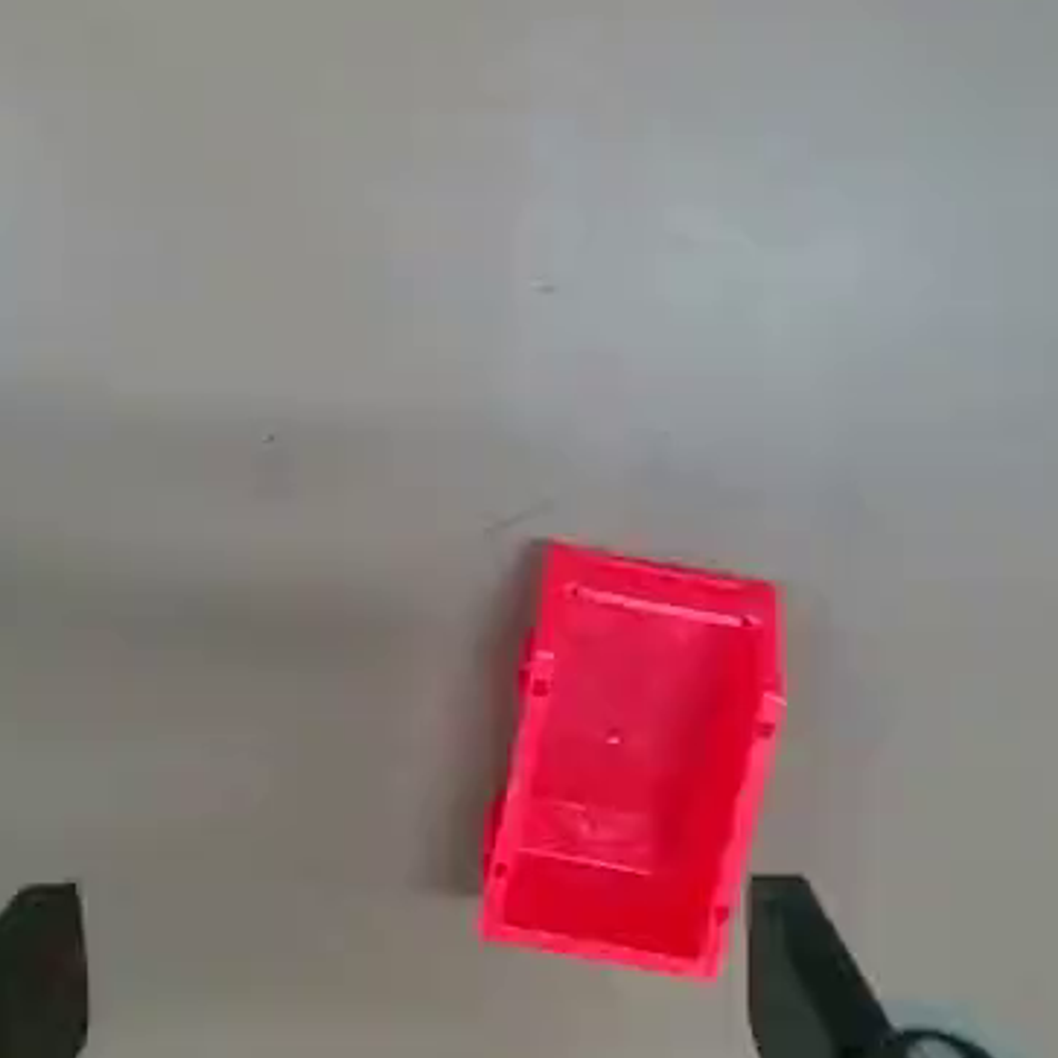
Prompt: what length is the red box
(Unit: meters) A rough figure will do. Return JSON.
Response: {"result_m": 0.19}

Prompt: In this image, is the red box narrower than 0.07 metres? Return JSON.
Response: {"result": false}

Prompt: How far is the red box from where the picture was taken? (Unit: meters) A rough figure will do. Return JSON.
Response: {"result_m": 0.56}

